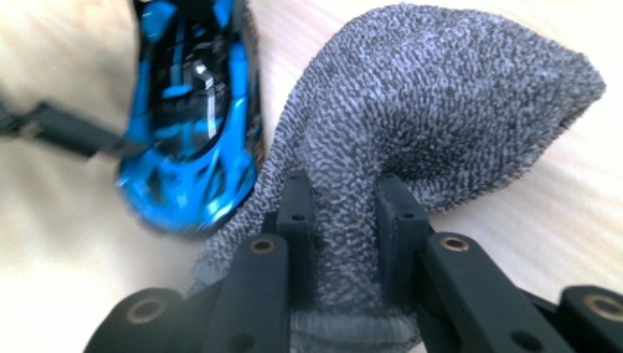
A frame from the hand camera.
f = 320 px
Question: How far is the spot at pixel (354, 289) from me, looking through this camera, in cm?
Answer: It's roughly 8.2cm from the lens.

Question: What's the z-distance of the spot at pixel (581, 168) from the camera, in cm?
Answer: It's about 14.3cm away.

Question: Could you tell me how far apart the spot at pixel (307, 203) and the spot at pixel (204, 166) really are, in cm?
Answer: It's about 8.2cm.

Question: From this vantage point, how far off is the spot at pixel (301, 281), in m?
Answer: Estimated at 0.075m.

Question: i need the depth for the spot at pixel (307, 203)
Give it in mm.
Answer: 82mm from the camera.

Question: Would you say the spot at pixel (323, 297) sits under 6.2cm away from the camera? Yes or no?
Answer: No.

